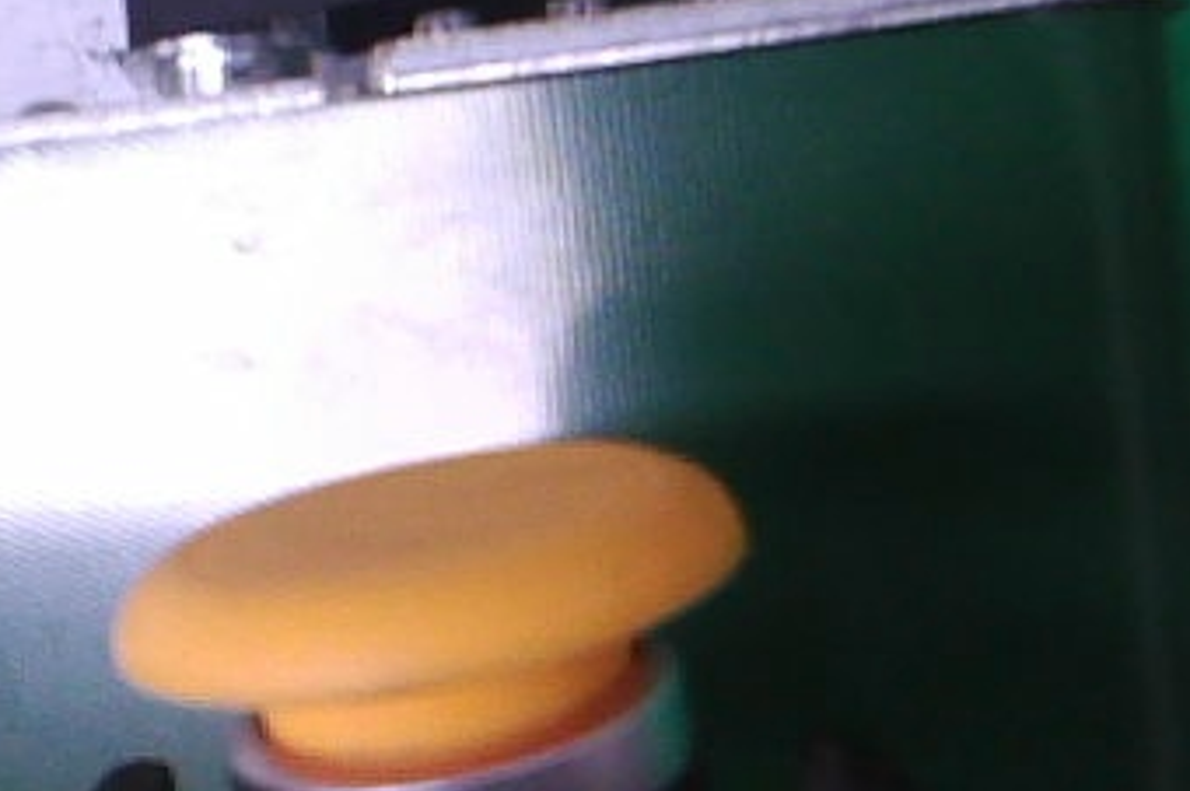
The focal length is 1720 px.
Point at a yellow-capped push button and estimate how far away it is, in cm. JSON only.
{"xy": [439, 617], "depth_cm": 9.5}
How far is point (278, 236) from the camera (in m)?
0.189
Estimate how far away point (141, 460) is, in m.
0.191
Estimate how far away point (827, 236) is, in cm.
18.0
